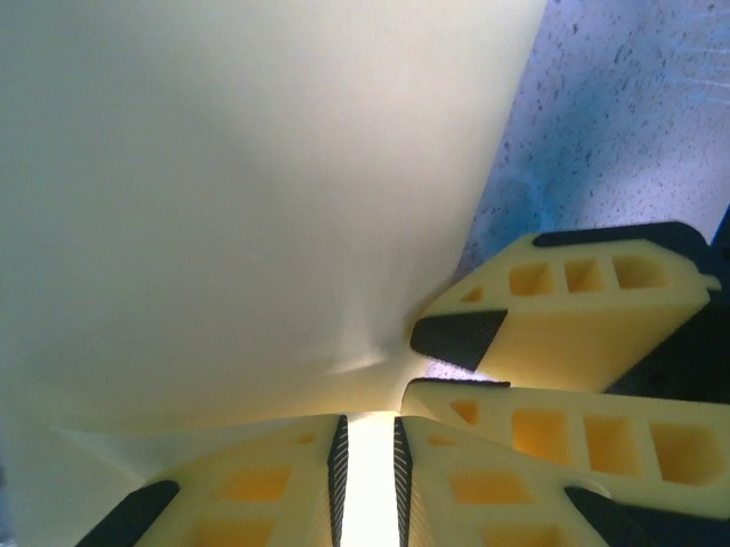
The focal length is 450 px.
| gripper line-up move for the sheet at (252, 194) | 0.019 meters to the left, 0.052 meters up |
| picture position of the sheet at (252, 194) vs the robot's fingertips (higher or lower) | higher |
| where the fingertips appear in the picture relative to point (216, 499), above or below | above |
